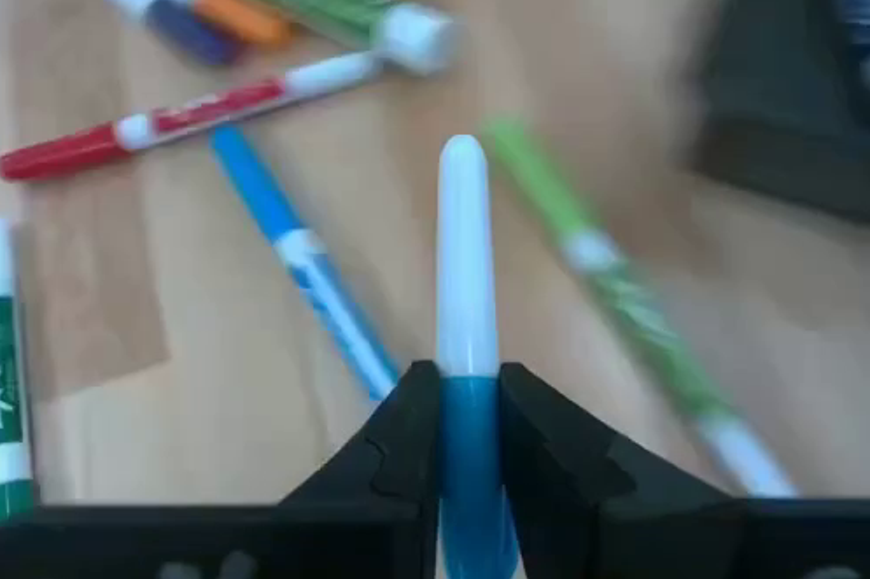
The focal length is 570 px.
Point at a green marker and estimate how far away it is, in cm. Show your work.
Pixel: (592, 254)
Edge pixels: (618, 326), (654, 300)
Size in pixels = √((654 − 618)² + (326 − 300)²) = 44 px
Real size ≈ 1.2 cm
Distance from the camera = focal length × real size ÷ size in pixels = 570 × 1.2 ÷ 44 = 15.5 cm
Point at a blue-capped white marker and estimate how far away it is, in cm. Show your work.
Pixel: (478, 536)
Edge pixels: (439, 368), (498, 363)
Size in pixels = √((498 − 439)² + (368 − 363)²) = 59 px
Real size ≈ 1.0 cm
Distance from the camera = focal length × real size ÷ size in pixels = 570 × 1.0 ÷ 59 = 9.7 cm
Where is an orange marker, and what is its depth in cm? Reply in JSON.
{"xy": [223, 4], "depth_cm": 20.0}
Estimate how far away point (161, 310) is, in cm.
18.4
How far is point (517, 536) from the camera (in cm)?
9.0
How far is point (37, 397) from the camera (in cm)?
18.2
